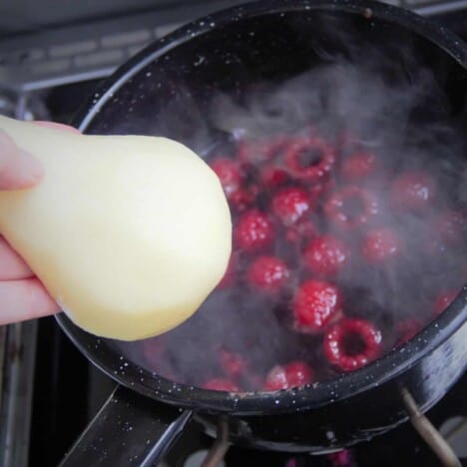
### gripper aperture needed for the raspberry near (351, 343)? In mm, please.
20 millimeters or so.

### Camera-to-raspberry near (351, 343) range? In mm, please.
It's about 383 millimeters away.

